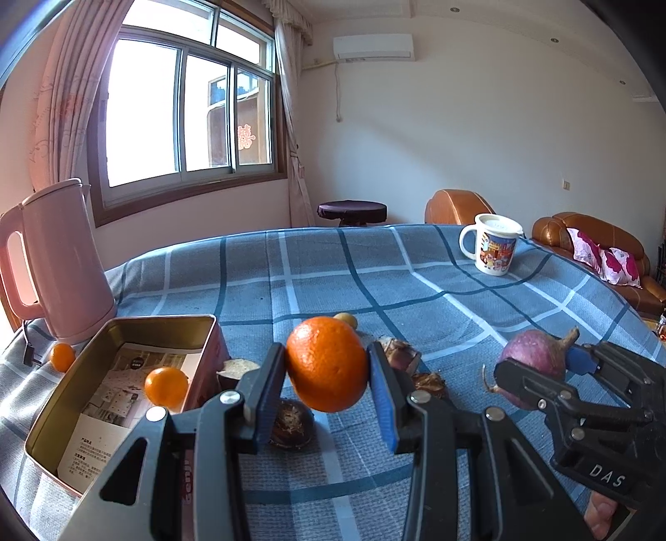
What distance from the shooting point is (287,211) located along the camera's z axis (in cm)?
238.8

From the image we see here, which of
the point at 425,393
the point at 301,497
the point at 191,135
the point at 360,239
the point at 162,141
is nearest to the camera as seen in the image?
the point at 425,393

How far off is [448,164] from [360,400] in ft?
8.316

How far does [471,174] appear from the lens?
79.75 inches

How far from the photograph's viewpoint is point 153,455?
0.046m

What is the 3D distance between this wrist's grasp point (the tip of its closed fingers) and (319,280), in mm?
262

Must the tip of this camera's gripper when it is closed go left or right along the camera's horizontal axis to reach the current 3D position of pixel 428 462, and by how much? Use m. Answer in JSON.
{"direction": "right", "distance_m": 0.026}

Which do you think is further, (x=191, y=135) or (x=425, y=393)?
(x=191, y=135)

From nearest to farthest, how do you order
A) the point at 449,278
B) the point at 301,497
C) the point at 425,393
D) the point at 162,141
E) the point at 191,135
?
the point at 425,393 < the point at 301,497 < the point at 449,278 < the point at 162,141 < the point at 191,135

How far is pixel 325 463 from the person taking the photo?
0.460 feet

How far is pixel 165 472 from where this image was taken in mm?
45

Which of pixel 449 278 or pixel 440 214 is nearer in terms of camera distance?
pixel 449 278

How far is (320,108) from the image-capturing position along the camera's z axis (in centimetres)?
214.8

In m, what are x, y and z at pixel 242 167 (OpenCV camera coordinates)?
(-0.637, -0.905, 1.736)

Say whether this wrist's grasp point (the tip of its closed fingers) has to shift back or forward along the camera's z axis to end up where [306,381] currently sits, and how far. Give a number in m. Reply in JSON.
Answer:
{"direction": "back", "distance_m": 0.028}

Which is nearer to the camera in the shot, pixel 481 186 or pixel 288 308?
pixel 288 308

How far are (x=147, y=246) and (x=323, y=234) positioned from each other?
1.050 meters

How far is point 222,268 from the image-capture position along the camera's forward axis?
0.393 metres

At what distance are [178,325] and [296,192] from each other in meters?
2.297

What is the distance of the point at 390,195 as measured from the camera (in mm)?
2382

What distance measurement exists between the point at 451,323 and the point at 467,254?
0.232 meters

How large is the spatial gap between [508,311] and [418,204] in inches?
90.82

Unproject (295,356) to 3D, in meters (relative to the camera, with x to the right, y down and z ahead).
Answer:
(-0.013, 0.031, 0.108)

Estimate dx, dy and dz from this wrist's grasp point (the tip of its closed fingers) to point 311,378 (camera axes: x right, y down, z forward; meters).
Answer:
(-0.005, 0.004, -0.029)

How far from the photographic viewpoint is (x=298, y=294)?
14.08 inches

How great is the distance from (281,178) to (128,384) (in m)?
2.262

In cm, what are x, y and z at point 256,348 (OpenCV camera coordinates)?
(-7.2, 6.6, 25.3)
